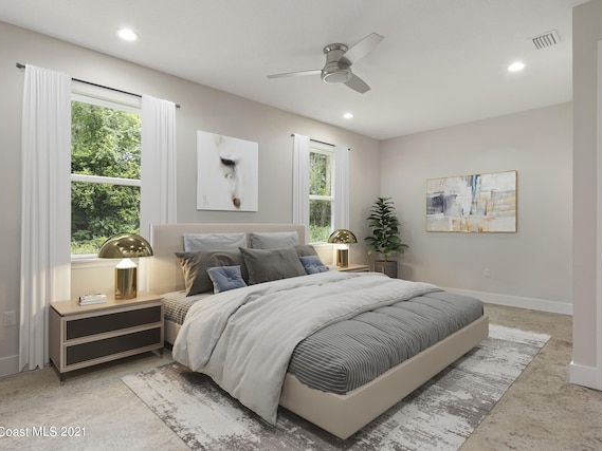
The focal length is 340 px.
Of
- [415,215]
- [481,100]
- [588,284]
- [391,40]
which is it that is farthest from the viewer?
[415,215]

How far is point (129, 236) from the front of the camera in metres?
2.99

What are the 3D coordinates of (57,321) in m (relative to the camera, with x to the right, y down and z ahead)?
(-1.93, 0.77, 2.66)

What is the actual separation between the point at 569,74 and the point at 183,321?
15.8ft

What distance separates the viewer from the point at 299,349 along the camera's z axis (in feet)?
6.61

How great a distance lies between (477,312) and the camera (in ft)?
10.8

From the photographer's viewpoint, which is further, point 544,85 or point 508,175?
point 508,175

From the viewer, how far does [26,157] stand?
2.84m

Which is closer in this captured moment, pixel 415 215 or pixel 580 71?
pixel 580 71

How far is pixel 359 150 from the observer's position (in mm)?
6360

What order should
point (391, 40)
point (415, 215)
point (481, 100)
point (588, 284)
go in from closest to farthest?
point (588, 284), point (391, 40), point (481, 100), point (415, 215)

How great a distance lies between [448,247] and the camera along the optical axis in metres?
5.90

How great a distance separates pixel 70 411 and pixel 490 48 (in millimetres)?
4501

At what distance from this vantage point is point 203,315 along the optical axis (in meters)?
2.63

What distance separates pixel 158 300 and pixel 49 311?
893 mm

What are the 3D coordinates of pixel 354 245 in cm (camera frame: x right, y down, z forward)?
(100, 37, 631)

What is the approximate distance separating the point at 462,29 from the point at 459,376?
114 inches

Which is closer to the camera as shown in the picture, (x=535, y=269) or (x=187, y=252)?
(x=187, y=252)

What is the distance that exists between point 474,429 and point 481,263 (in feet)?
13.1

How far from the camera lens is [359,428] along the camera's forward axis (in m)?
1.83

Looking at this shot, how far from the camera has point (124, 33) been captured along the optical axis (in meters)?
2.94

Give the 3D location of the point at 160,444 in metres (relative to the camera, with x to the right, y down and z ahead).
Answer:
(-0.78, 1.22, 1.87)

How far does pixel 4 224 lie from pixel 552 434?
4.19 metres
